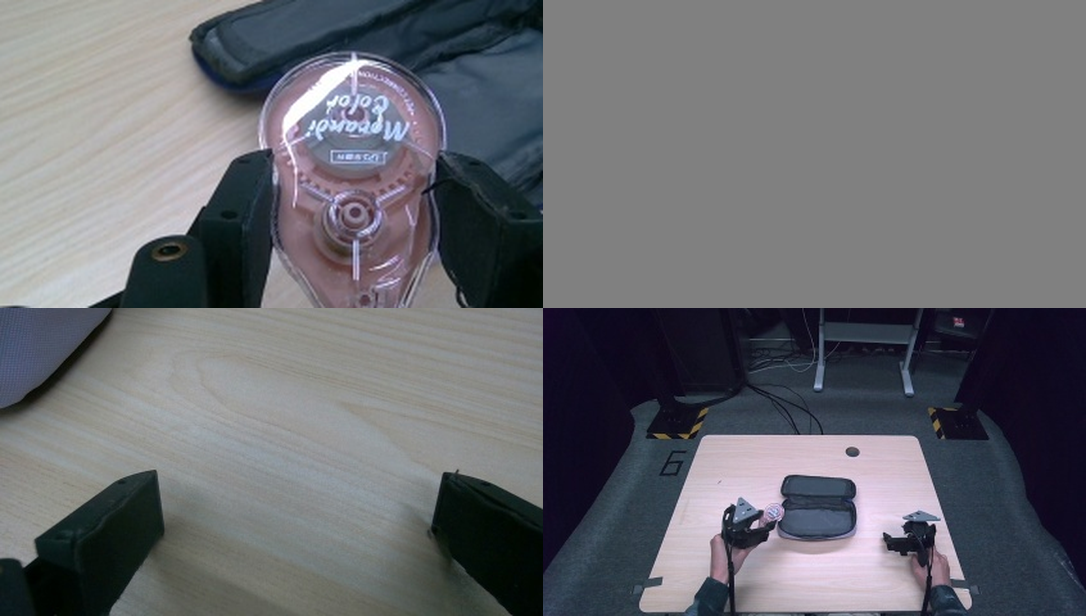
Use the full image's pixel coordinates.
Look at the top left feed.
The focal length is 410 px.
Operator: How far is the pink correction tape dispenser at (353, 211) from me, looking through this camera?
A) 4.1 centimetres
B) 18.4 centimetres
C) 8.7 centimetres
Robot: C)
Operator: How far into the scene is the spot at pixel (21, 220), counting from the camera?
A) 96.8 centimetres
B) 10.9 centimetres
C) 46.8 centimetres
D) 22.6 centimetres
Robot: D)
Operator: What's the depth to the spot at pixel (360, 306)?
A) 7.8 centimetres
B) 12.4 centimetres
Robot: A)
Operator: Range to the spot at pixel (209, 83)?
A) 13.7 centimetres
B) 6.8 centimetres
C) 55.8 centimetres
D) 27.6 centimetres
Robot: D)
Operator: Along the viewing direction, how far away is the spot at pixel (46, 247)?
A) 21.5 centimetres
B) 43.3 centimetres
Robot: A)
